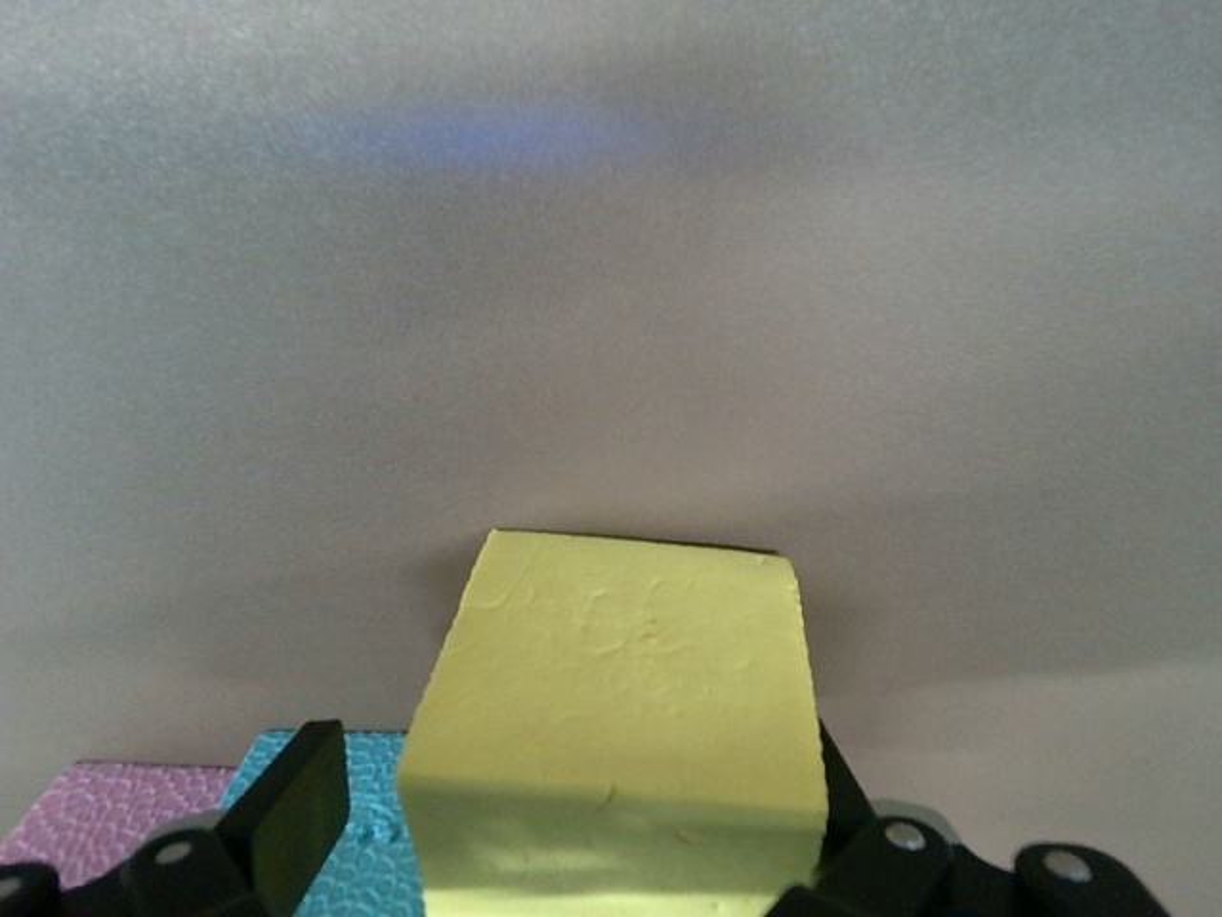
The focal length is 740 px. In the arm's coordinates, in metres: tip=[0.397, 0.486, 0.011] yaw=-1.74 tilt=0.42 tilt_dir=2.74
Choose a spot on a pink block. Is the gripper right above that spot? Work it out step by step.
Pink block: pixel (100, 810)
Going straight down, the gripper lands at: (575, 681)
Error right in the picture ≈ -0.125 m
Error up in the picture ≈ -0.041 m
Picture right, in the arm's axes = (cos(yaw), sin(yaw)) = (cos(-1.74), sin(-1.74)) = (-0.168, -0.986)
Picture up, in the arm's axes = (-sin(yaw), cos(yaw)) = (0.986, -0.168)
Move = error right · picture right + error up · picture up = -0.125 · (-0.168, -0.986) + (-0.041) · (0.986, -0.168) = (-0.019, 0.130) m
Target = tip + move = (0.397, 0.486) + (-0.019, 0.130) = (0.378, 0.616) m
Length of the move = √((-0.019)² + 0.130²) = 0.131 m
Lined up (within 0.02 m)? 0.131 ≥ 0.02, so no
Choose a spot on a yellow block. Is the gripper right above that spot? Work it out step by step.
Yellow block: pixel (613, 755)
Going straight down, the gripper lands at: (575, 681)
Error right in the picture ≈ 0.015 m
Error up in the picture ≈ 0.039 m (as if seen from straight overhead; perspective puts the point's pixel below the landing spot)
Picture right, in the arm's axes = (cos(yaw), sin(yaw)) = (cos(-1.74), sin(-1.74)) = (-0.168, -0.986)
Picture up, in the arm's axes = (-sin(yaw), cos(yaw)) = (0.986, -0.168)
Move = error right · picture right + error up · picture up = 0.015 · (-0.168, -0.986) + 0.039 · (0.986, -0.168) = (0.036, -0.021) m
Target = tip + move = (0.397, 0.486) + (0.036, -0.021) = (0.433, 0.465) m
Length of the move = √(0.036² + (-0.021)²) = 0.042 m
Lined up (within 0.02 m)? 0.042 ≥ 0.02, so no
